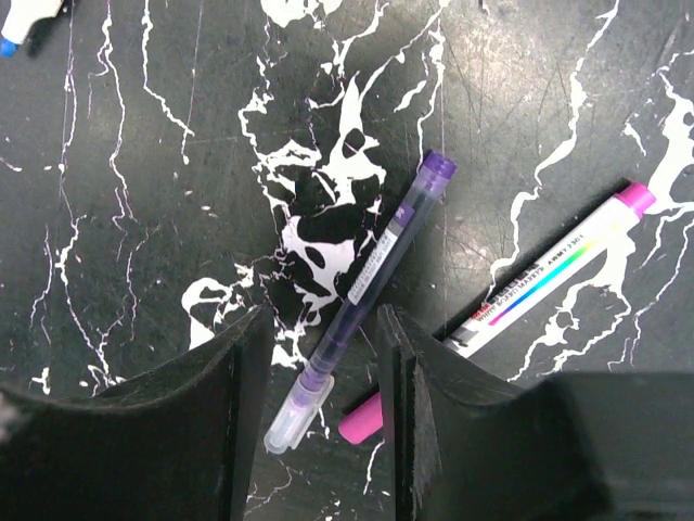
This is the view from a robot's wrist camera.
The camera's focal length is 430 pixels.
How far forward must the end effector still travel before its fingertips draw even with the purple pen at (369,288)?
Answer:
Roughly 6 millimetres ahead of the tips.
Quick one: lateral offset from the jaws to the purple pen at (369,288)?
Answer:
16 millimetres right or so.
need to line the fingers up with the pink-tipped pen at (553,271), which way, left or right?
Answer:
right
